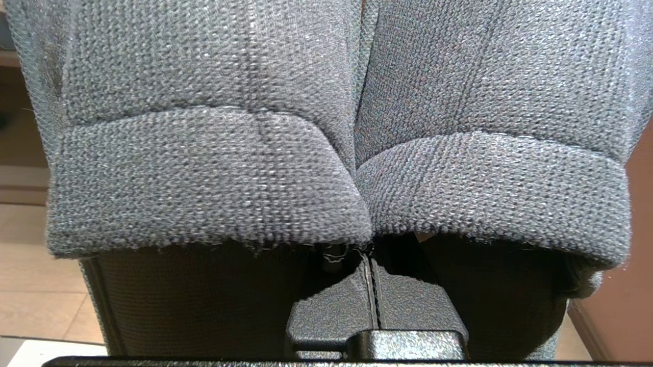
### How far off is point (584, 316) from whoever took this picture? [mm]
804 mm.

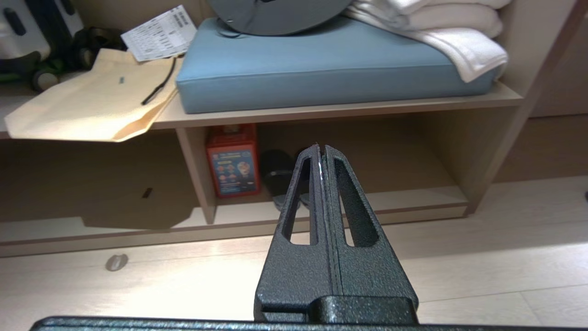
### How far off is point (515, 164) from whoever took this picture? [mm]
1148 mm.

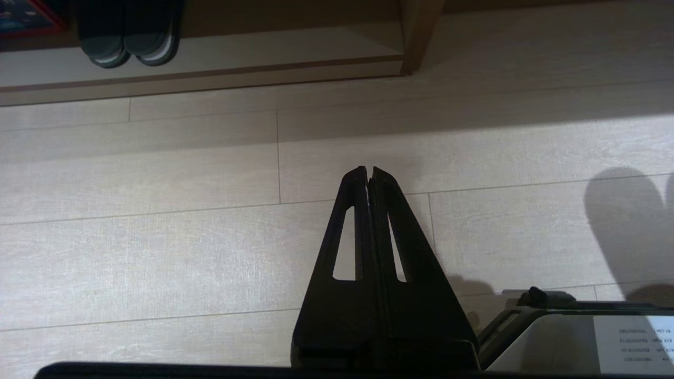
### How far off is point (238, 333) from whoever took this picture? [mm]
618 mm.

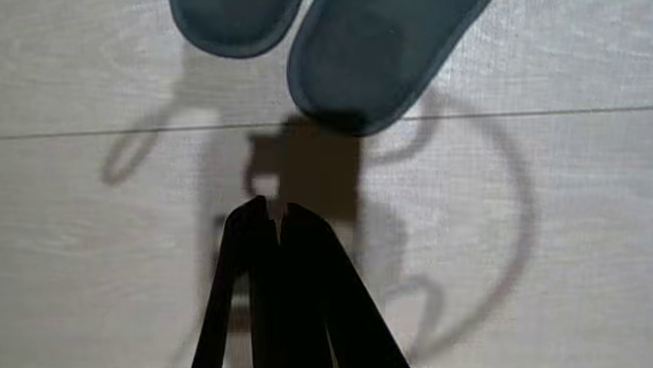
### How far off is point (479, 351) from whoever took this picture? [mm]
472 mm.

